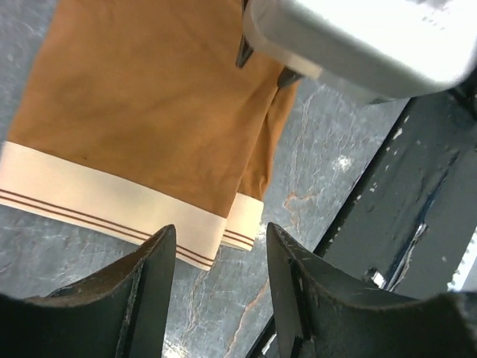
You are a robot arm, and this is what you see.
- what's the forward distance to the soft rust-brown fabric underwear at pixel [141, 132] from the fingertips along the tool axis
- Still 8.2 cm.
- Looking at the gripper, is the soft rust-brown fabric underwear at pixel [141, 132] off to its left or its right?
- Left, judging by the image.
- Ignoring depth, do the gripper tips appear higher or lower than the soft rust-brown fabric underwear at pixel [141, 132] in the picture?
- In the picture, the gripper tips appear lower than the soft rust-brown fabric underwear at pixel [141, 132].
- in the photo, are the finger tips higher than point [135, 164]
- No.
